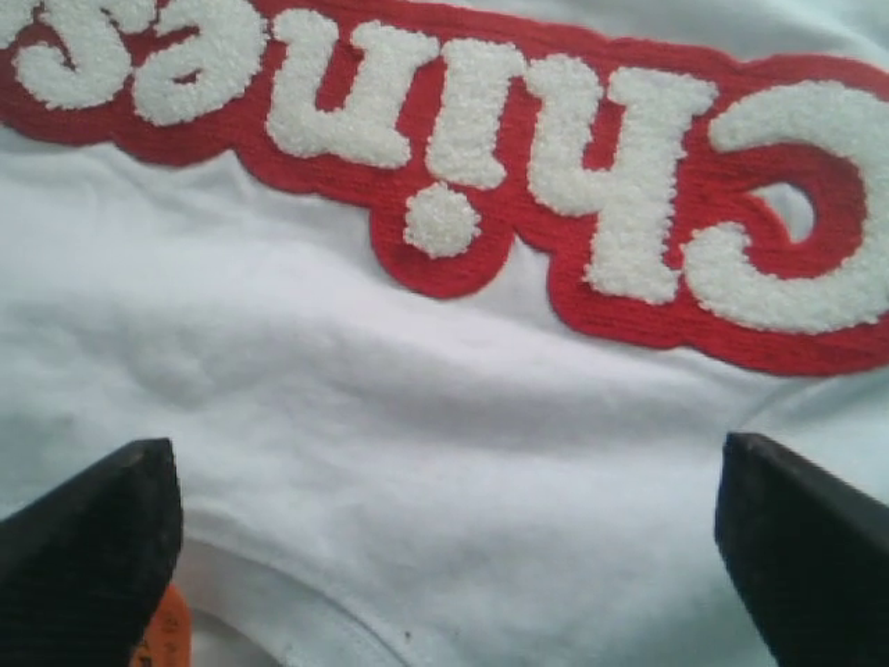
[request] If a wiper moved leftward across the whole photo, which would it pass later, the orange neck tag at (165, 631) or the red strip at (489, 229)?
A. the orange neck tag B. the red strip
[reply] A
[request] From the camera's view, which side of the red strip at (489, 229) faces away from the orange neck tag at (165, 631), left or right, so a sideways reach there won't hit the orange neck tag at (165, 631)?
A. right B. left
[reply] A
[request] If the image is read out row by row starting from the top, is the orange neck tag at (165, 631) reached before the red strip at (489, 229)?
A. yes B. no
[reply] B
